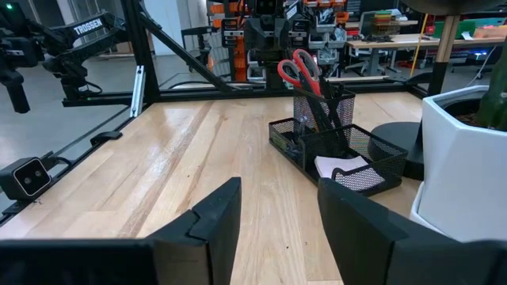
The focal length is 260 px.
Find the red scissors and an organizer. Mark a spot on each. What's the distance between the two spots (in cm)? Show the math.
Red scissors: pixel (303, 64), depth ≈ 44.3 cm
Organizer: pixel (344, 142), depth ≈ 40.8 cm
Difference across the image ≈ 14.8 cm
Depth difference = 44.3 - 40.8 = 3.5 cm
Straight-line distance = sqrt(difference across the image^2 + depth difference^2) = sqrt(14.8^2 + 3.5^2) = 15.2 cm
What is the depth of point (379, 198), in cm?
32.7
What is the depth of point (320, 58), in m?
2.130
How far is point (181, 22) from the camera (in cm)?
464.5
